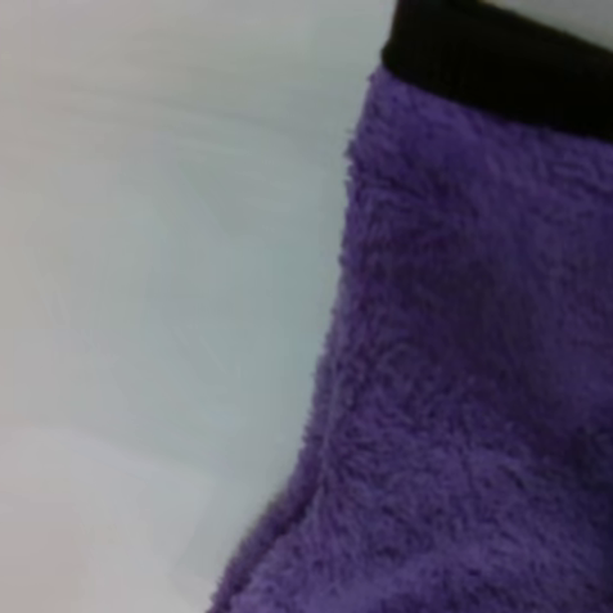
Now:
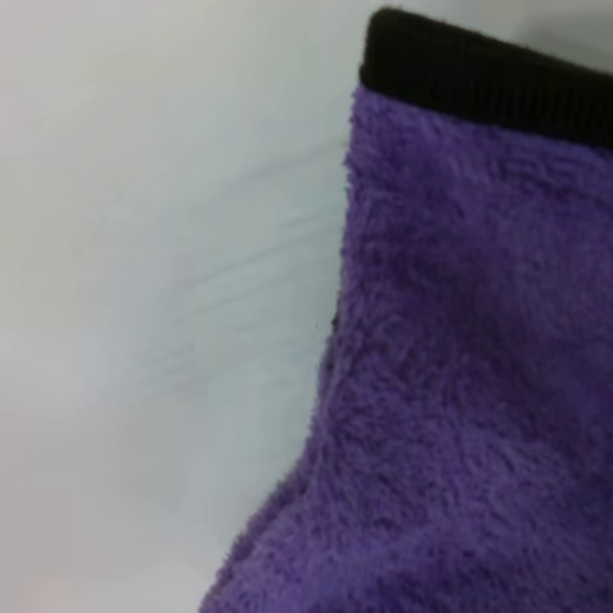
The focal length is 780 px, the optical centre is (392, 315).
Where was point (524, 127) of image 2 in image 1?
moved
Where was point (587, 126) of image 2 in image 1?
moved
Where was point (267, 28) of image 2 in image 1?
out of view
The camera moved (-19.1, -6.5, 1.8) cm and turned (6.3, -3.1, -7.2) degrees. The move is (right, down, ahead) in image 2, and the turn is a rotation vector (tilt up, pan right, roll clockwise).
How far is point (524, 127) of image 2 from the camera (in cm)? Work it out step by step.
Same point in image 1: it moved, so can't triangulate
Depth by eye ≈ 12.1 cm
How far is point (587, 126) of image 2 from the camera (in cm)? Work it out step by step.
Same point in image 1: it moved, so can't triangulate
Depth by eye ≈ 12.0 cm
